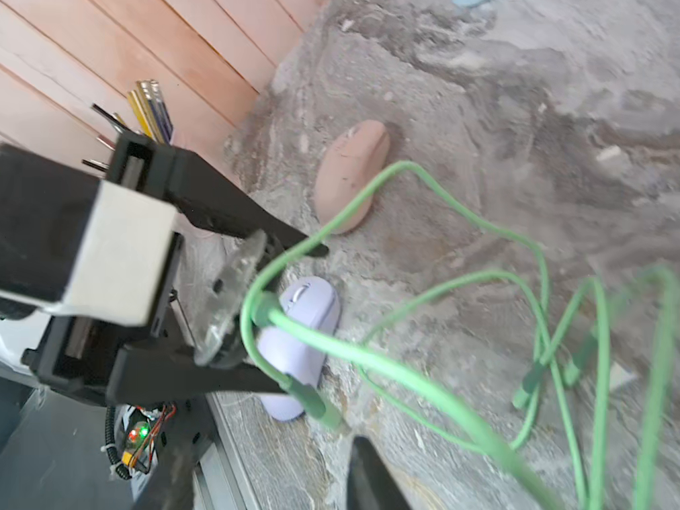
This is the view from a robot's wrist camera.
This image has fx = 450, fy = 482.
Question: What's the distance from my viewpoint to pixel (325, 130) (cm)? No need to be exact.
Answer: 52 centimetres from the camera.

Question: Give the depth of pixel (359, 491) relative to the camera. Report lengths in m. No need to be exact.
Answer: It's roughly 0.08 metres from the lens.

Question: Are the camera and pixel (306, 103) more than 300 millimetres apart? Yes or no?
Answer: Yes.

